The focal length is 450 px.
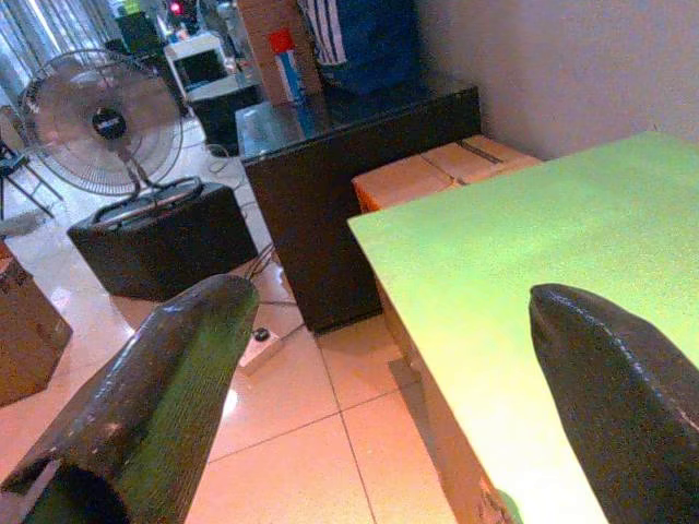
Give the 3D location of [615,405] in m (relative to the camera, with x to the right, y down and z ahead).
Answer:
(0.041, 0.023, 0.069)

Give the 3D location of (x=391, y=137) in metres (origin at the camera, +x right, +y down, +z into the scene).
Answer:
(0.076, -0.250, 0.893)

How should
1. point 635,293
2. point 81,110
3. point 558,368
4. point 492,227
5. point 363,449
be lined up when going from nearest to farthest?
point 558,368 < point 635,293 < point 492,227 < point 363,449 < point 81,110

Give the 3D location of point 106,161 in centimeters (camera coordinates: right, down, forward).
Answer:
(-72.1, -29.2, 128.3)

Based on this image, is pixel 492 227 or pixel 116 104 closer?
pixel 492 227

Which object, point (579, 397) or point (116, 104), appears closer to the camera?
point (579, 397)

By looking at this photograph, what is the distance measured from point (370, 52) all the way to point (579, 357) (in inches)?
40.62

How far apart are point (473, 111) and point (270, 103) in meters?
0.52

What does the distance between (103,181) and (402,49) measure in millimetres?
937

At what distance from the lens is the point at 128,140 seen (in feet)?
4.21

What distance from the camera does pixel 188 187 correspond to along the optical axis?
139.6 centimetres

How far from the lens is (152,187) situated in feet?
4.64

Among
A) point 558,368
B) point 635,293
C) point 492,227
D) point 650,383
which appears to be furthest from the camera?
point 492,227

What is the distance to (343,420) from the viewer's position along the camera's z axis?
93.1 centimetres

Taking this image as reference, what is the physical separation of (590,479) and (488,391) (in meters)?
0.26

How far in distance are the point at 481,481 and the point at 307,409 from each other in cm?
73.3

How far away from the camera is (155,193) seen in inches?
55.75

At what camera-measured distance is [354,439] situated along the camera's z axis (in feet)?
2.92

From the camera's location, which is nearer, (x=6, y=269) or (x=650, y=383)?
(x=650, y=383)

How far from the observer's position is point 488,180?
579mm

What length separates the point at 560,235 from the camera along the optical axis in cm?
45.2

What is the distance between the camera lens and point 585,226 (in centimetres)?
45.6

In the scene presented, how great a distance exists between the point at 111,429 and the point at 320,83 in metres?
1.17
